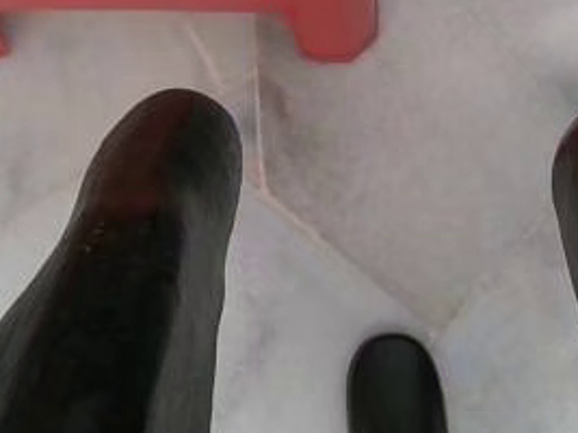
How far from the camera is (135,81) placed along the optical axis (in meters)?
0.696

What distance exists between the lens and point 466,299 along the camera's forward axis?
2.199 ft

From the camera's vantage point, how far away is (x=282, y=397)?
675 mm

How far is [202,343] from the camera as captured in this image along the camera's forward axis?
0.082m

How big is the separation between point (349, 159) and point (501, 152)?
118mm

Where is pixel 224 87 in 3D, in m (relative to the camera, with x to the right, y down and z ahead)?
(-0.051, -0.101, 0.692)

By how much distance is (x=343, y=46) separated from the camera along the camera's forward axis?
651 mm

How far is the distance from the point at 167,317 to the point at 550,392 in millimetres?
641

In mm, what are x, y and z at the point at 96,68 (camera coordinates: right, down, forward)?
(-153, -117, 699)

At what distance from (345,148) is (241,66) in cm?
10.5

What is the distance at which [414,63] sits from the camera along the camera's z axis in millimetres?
685

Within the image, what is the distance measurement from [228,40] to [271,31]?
35 mm

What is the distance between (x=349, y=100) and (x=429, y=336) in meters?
0.190

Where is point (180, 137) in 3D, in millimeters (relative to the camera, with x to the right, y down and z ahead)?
(-11, -8, 91)

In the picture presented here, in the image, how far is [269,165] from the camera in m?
0.686

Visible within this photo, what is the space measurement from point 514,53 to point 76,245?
653 millimetres

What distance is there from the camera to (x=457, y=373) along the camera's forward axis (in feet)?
2.190

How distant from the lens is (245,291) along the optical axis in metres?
0.681
